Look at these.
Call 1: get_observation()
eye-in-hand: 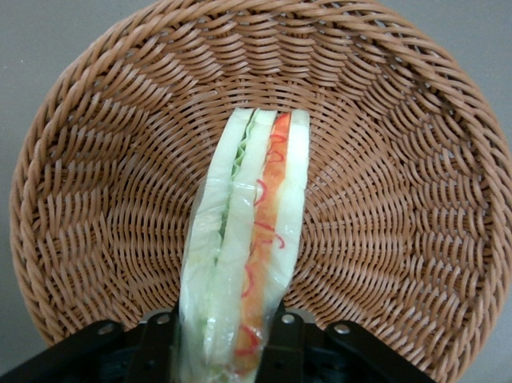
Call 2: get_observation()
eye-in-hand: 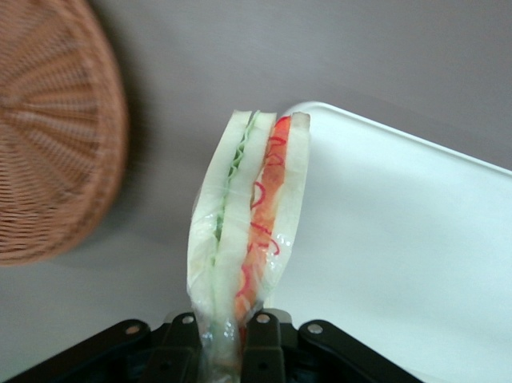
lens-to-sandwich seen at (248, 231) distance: 13.7 cm
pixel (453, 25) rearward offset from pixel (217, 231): 11.8 cm
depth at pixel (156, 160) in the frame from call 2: 30.6 cm
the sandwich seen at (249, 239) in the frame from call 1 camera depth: 13.7 cm
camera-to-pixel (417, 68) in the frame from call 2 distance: 26.7 cm
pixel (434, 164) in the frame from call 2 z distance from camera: 29.0 cm
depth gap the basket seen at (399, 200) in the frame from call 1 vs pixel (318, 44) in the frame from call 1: 4.1 cm
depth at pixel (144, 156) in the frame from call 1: 21.2 cm
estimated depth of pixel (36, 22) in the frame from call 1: 20.6 cm
